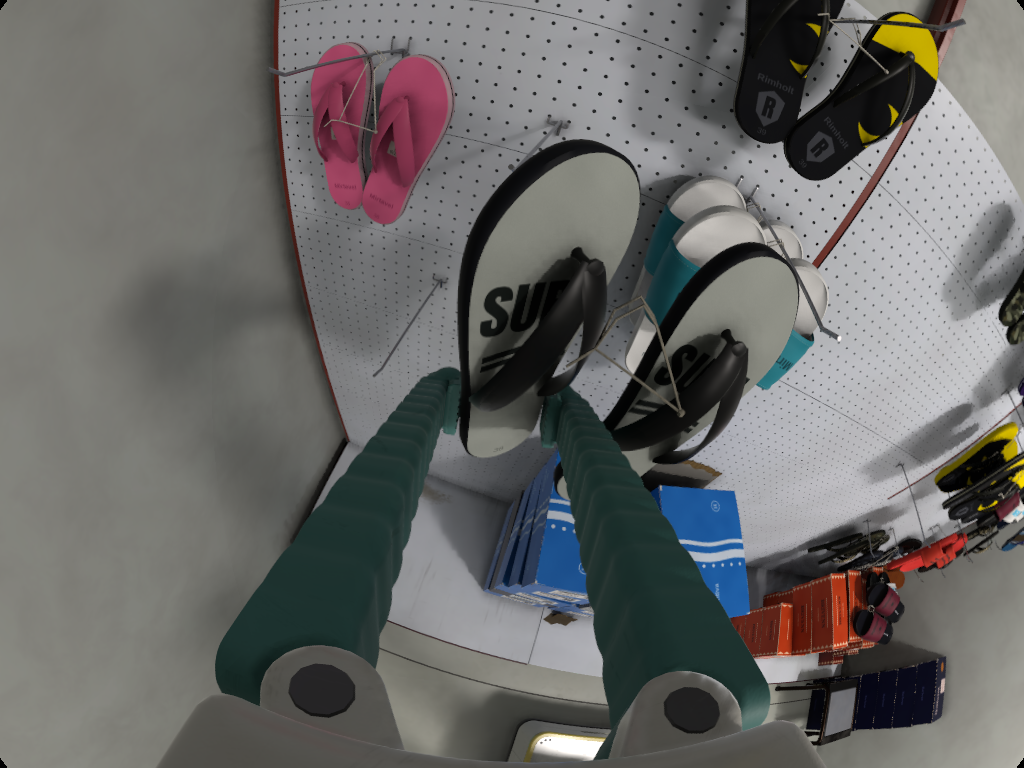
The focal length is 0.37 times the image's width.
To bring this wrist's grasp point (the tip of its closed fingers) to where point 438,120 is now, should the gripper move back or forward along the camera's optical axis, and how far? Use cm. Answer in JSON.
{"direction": "forward", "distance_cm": 6.4}

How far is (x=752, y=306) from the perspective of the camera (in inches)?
7.38

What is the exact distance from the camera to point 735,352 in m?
0.19

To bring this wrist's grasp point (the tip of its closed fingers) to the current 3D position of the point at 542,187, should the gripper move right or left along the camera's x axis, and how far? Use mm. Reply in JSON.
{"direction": "right", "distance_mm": 21}

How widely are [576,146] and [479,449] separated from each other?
23.5cm

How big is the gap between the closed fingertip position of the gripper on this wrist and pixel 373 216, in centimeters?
37.8

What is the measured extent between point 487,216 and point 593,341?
90 millimetres

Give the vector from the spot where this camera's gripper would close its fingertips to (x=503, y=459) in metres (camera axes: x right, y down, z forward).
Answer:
(-0.018, 0.209, 0.828)

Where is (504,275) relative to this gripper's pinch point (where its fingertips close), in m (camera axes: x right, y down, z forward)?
(0.004, -0.070, -0.121)

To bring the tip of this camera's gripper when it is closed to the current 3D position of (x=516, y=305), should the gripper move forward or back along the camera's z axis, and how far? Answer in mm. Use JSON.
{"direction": "back", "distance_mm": 101}

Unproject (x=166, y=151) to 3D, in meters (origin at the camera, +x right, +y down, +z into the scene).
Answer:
(-0.507, -0.341, 0.319)

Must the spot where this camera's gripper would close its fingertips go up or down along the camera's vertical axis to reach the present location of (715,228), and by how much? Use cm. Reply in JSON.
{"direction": "up", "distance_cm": 17.4}

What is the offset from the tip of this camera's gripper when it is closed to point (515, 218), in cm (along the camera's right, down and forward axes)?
(0.9, -9.0, -14.5)

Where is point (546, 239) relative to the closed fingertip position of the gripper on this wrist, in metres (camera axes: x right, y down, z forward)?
(0.024, -0.087, -0.128)

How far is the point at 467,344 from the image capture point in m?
0.21

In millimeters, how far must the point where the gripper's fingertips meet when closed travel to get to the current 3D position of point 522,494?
938

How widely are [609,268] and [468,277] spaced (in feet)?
0.28

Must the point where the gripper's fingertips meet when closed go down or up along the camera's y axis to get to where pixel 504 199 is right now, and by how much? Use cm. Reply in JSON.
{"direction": "up", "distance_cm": 9.7}

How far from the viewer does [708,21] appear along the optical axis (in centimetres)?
24.7

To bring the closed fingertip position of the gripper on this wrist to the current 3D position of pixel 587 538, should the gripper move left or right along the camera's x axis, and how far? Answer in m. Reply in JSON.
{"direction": "right", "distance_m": 0.035}
